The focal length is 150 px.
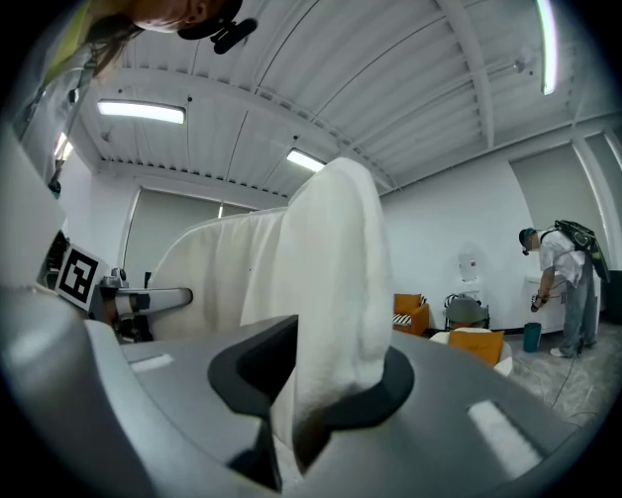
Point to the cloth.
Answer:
[333, 271]

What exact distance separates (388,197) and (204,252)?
3.396m

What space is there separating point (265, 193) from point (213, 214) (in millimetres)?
1225

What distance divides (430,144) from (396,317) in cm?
276.5

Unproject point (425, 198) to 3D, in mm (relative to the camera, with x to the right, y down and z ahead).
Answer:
(2062, -902, 2229)

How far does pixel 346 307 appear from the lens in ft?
0.262

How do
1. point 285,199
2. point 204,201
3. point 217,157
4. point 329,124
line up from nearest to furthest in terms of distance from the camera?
point 329,124 < point 217,157 < point 204,201 < point 285,199

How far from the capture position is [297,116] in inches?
55.57

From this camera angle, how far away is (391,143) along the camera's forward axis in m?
1.753

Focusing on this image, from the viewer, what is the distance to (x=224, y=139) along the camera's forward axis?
1.664m

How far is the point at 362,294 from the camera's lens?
0.081m

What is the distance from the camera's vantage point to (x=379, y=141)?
69.04 inches

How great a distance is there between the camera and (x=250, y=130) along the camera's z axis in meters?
1.584

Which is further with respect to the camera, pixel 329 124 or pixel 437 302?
pixel 437 302

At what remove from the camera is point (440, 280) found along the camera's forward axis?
1.950m

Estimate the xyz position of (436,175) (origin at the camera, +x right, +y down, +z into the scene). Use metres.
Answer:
(2.237, -1.300, 2.033)

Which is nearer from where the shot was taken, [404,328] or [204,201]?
[404,328]

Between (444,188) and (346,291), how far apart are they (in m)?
3.102
